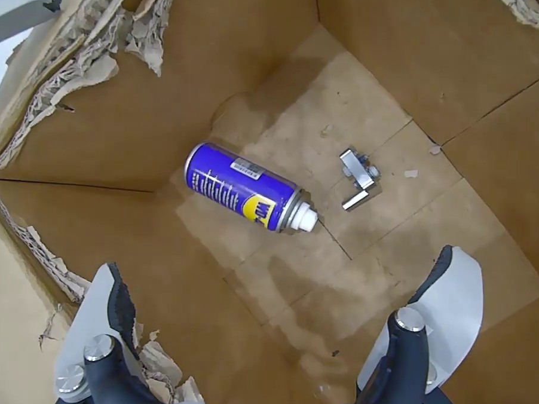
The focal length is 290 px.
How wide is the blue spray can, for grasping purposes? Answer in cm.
approx. 4.3 cm
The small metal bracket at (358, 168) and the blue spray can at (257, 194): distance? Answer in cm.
approx. 8.4 cm
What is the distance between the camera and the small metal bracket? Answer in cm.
approx. 23.0 cm
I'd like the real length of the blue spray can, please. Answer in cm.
approx. 12.5 cm
